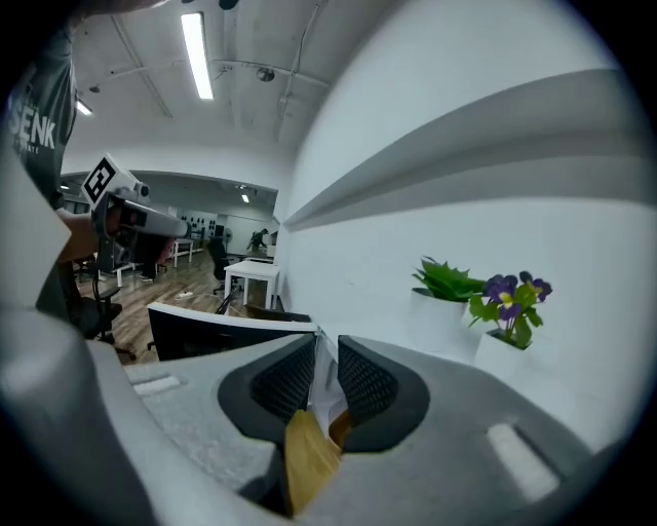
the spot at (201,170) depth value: 1.97 meters
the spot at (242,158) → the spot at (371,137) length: 2.87 meters
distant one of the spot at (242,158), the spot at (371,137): the spot at (242,158)
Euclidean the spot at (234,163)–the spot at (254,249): 2.88 meters
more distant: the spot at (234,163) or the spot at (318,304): the spot at (234,163)
